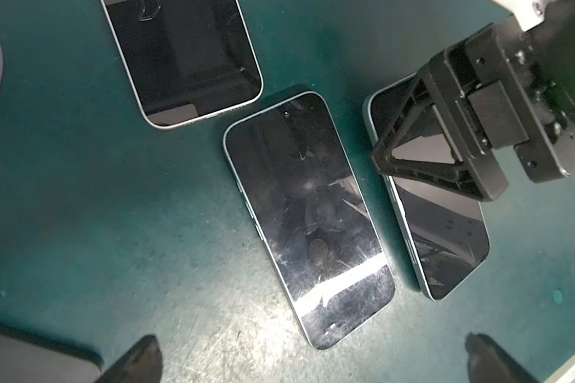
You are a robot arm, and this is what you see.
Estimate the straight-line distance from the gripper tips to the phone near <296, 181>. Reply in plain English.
The gap between the jaw tips and the phone near <296, 181> is about 5.1 inches.
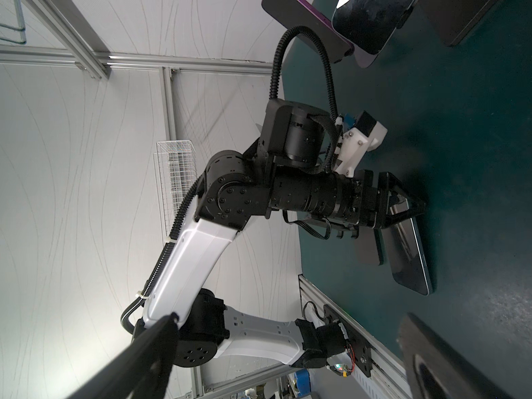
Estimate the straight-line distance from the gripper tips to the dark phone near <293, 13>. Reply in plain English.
The gap between the jaw tips and the dark phone near <293, 13> is about 15.2 inches.
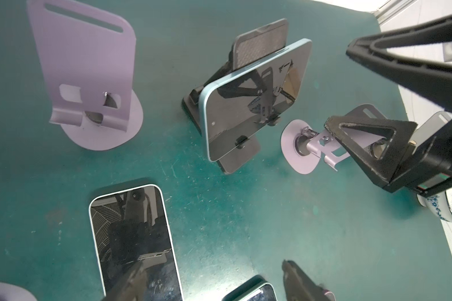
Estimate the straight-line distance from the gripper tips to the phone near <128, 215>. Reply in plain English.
The gap between the jaw tips and the phone near <128, 215> is about 5.6 inches.
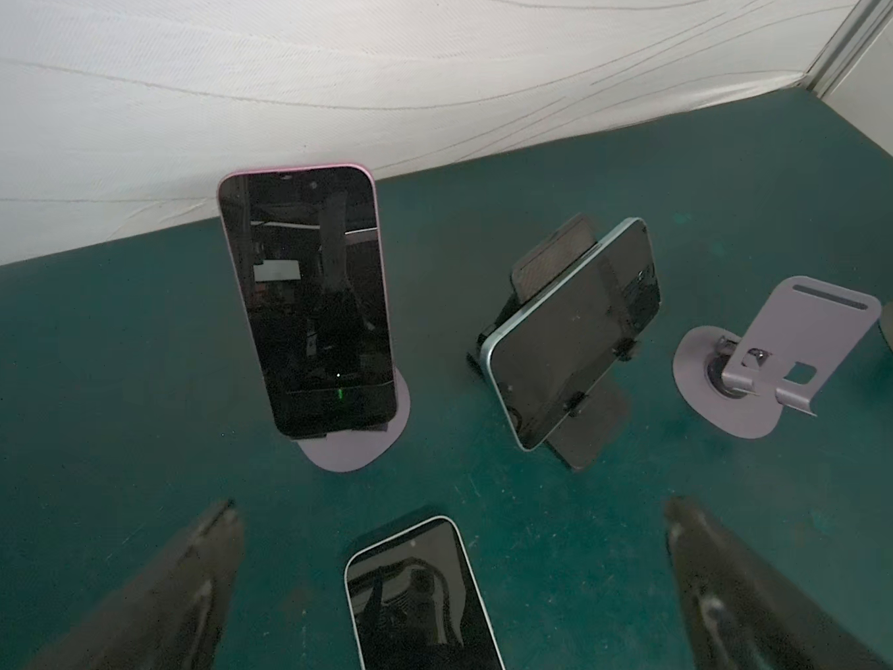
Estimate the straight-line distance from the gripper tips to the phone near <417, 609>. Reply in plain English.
The gap between the jaw tips and the phone near <417, 609> is about 8.2 inches.
